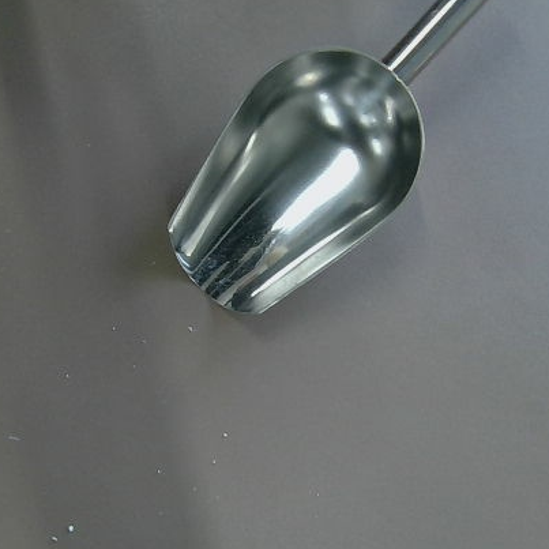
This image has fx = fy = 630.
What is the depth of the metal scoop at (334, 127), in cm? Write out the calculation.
Physical size ≈ 9.3 cm
Edges: (260, 80), (413, 179)
Size in pixels = √((413 - 260)² + (179 - 80)²) = 182 px
Distance from the camera = focal length × physical size / size in pixels = 630 × 9.3 / 182 = 32.2 cm
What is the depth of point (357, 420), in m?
0.352
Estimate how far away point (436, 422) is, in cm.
35.1
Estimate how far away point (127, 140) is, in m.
0.362
